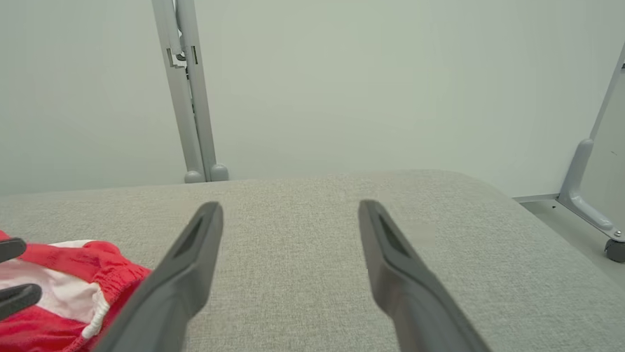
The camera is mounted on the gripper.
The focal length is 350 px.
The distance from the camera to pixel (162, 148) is 0.712 m.
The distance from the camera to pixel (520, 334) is 0.245 m.
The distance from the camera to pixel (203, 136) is 0.729 m.
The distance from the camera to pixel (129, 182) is 0.731 m.
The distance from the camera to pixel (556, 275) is 0.304 m.
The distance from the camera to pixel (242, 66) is 0.682 m.
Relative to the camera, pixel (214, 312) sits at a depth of 0.246 m.
